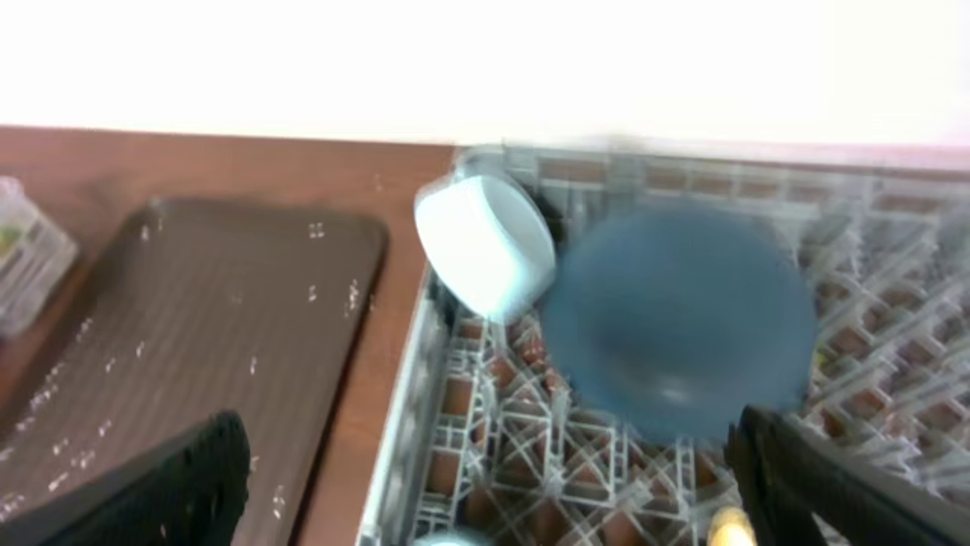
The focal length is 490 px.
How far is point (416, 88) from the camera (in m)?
0.53
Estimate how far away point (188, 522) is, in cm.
8.0
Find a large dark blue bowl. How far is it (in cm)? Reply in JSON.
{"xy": [678, 313], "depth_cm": 33.5}
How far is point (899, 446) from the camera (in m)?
0.37
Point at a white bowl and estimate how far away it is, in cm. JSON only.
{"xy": [482, 229], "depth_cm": 33.4}
